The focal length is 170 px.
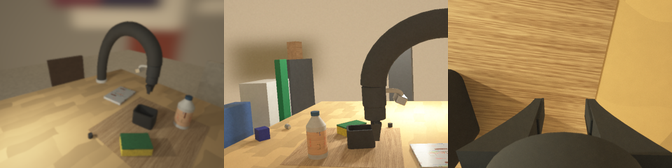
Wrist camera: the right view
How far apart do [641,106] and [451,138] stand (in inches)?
8.65

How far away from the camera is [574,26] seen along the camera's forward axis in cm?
17.8

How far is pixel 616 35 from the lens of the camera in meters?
0.18

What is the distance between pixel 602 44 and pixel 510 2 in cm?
10.3

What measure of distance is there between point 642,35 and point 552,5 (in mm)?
96

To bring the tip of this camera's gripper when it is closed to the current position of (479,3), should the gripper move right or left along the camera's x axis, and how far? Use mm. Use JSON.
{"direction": "left", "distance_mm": 83}

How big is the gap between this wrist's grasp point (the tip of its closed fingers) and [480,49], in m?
0.12

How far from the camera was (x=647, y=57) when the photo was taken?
0.19 meters

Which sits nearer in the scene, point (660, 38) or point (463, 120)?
point (660, 38)

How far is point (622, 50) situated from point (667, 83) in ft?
0.22

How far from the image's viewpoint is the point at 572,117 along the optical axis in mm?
224

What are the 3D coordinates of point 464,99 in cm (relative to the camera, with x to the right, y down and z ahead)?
(-11.5, 1.8, 20.9)

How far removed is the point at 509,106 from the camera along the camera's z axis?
22.1cm

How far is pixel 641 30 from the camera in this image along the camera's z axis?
177mm

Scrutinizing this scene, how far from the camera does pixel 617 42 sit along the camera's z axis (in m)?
0.18

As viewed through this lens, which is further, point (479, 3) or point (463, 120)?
point (463, 120)

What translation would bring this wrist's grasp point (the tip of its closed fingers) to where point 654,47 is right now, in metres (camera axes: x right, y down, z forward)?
(0.097, -0.057, 0.054)

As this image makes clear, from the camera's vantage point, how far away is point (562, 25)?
178 millimetres

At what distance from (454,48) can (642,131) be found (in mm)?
252

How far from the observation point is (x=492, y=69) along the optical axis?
201 millimetres

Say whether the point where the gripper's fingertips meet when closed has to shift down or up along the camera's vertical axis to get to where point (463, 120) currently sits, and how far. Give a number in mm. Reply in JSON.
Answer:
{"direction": "down", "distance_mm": 26}

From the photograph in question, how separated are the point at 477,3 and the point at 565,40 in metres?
0.10

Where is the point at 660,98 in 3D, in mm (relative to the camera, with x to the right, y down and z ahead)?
(121, 17, 208)

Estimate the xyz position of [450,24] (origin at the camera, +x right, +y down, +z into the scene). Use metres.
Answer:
(-0.116, -0.063, 0.182)
